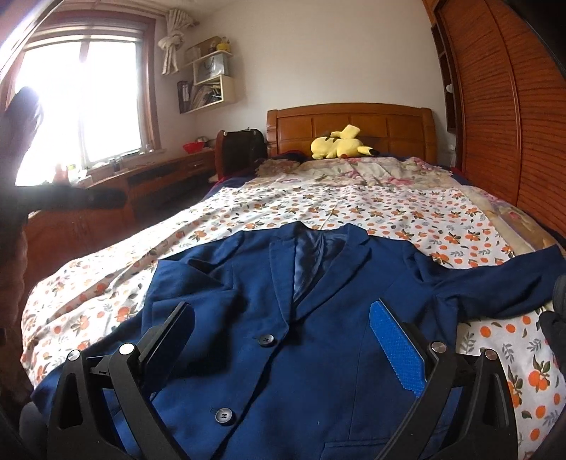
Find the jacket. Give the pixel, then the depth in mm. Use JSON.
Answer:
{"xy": [283, 318], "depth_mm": 285}

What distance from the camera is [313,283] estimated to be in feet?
1.195

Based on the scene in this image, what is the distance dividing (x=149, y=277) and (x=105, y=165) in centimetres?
142.2

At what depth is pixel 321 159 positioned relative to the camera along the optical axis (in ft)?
4.890

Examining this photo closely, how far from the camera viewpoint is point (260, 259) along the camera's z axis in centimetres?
45.2

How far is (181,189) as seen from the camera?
1.508 metres

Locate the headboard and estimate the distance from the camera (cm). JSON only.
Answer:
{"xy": [348, 119], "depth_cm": 154.6}

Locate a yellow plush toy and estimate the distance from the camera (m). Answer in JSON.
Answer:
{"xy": [339, 143], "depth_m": 1.486}

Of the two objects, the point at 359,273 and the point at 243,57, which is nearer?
the point at 359,273

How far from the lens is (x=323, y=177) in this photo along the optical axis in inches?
47.81

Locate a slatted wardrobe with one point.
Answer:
(513, 116)

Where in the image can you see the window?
[81, 105]

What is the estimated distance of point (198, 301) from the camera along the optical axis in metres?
0.310

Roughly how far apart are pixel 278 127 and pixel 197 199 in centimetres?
97.9

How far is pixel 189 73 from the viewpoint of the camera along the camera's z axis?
1.628 meters

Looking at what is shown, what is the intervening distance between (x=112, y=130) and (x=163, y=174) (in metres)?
0.764

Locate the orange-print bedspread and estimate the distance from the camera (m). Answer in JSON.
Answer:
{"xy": [354, 205], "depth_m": 0.703}

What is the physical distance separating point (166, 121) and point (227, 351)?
7.268ft

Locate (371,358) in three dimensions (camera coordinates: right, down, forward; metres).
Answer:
(0.095, 0.127, 0.195)

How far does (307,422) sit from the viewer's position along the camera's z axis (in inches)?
5.34

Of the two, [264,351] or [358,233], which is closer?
[264,351]

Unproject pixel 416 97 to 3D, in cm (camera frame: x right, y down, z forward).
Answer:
(114.6, -123.2, 130.3)

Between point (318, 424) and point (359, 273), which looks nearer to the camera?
point (318, 424)
